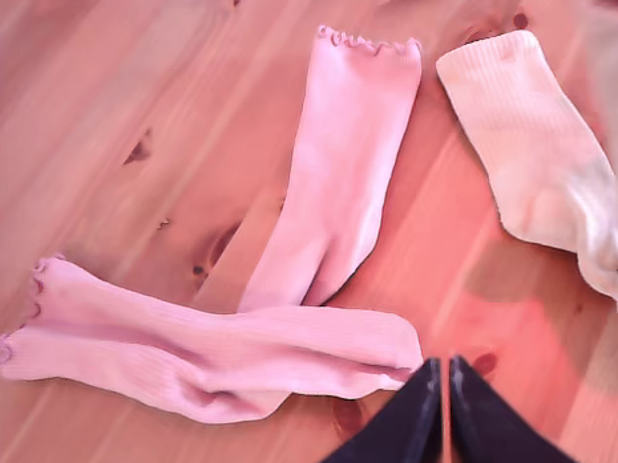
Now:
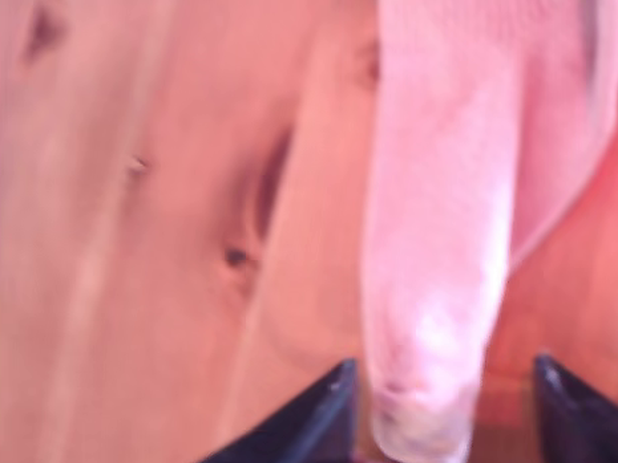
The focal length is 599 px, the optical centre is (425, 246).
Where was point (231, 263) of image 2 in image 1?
[195, 272]
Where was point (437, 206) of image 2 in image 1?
[289, 266]
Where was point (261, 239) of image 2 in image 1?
[212, 265]
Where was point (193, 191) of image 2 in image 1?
[187, 238]
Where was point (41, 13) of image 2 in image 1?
[139, 144]
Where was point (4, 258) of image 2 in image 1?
[86, 246]
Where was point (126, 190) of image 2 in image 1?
[156, 230]
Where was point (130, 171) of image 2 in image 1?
[161, 223]
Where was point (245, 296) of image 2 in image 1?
[197, 287]
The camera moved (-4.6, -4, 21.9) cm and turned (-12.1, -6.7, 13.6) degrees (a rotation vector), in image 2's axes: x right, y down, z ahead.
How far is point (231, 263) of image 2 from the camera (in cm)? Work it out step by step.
In image 1: (195, 272)
Lens distortion: small
Corrected for the turn = (195, 272) rotated by (12.1, 6.7, -13.6) degrees = (268, 191)
Shift in y = 191 - 263 = -72 px
Pixels from centre = 191 - 246 = -55 px
Depth = (focal length * move down - pixels from centre * move ahead) / shift = (599 * (-4) - (-55) * 21.9) / (-72) = (-2396 - (-1204.5)) / (-72) = -1191.5 / (-72) = 16.5 cm
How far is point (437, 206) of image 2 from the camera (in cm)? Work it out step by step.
In image 1: (289, 266)
Lens distortion: small
Corrected for the turn = (289, 266) rotated by (12.1, 6.7, -13.6) degrees = (353, 163)
Shift in x = 353 - 437 = -84 px
Pixels from centre = 353 - 425 = -72 px
Depth = (focal length * move right - pixels from centre * move ahead) / shift = (599 * (-4.6) - (-72) * 21.9) / (-84) = (-2755.4 - (-1576.8)) / (-84) = -1178.6 / (-84) = 14.0 cm
